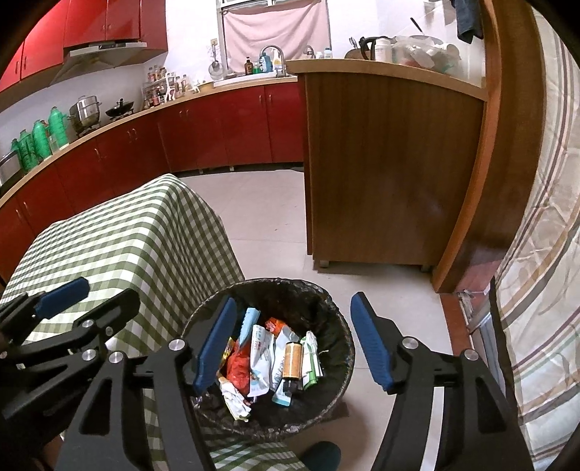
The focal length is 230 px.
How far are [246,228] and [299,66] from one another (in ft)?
2.99

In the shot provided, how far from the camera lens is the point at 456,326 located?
0.63m

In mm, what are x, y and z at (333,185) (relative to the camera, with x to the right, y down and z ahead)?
(134, -154, 673)

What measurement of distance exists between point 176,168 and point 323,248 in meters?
1.78

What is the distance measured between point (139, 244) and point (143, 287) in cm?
6.3

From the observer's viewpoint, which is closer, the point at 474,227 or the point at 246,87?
the point at 474,227

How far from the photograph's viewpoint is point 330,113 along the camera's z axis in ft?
1.75

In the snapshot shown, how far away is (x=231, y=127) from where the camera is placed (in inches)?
63.88

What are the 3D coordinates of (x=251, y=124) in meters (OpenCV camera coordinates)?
(-0.303, -0.868, 1.597)

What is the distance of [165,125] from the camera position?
163.1 cm

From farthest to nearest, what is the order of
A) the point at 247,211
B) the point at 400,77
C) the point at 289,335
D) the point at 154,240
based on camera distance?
the point at 247,211
the point at 400,77
the point at 289,335
the point at 154,240

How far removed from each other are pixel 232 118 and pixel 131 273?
5.572 ft

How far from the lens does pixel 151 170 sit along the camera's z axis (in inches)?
65.69

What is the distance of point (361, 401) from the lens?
19.67 inches

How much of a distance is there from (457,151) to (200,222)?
0.73 metres

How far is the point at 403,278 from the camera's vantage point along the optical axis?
846 millimetres

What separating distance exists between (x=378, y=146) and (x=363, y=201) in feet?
0.62

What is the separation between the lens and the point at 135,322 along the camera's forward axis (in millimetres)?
175

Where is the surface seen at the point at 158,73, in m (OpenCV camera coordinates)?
(-1.412, -1.758, 1.643)

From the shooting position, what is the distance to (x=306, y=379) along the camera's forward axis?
0.25 meters

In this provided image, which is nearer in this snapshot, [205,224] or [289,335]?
[289,335]

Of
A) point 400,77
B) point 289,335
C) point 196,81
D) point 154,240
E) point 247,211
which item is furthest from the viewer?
point 196,81

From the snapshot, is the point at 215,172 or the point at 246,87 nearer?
the point at 246,87
